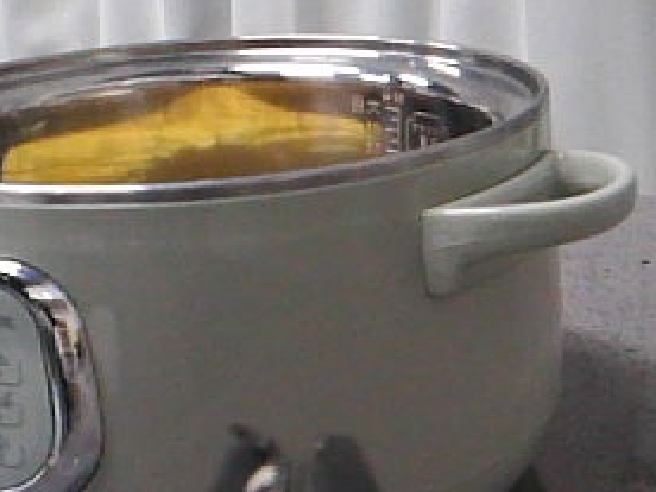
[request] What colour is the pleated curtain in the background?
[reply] White
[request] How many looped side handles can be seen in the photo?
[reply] One
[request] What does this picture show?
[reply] A pale grey-green cooking pot with a shiny metal rim and something yellow visible inside stands on a grey surface in front of a white curtain, with dark gripper tips at the bottom edge.
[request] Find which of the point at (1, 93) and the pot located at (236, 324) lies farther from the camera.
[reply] point at (1, 93)
